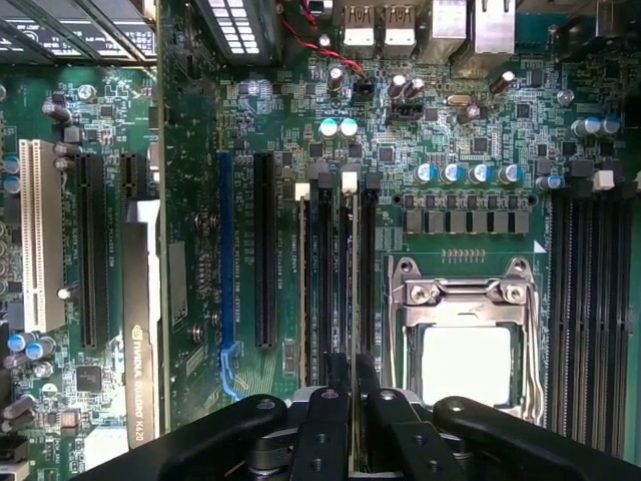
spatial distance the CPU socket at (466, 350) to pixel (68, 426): 0.196 meters
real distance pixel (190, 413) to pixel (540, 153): 0.192 meters
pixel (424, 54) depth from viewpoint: 0.176 meters
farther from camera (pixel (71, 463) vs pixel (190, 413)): pixel (71, 463)
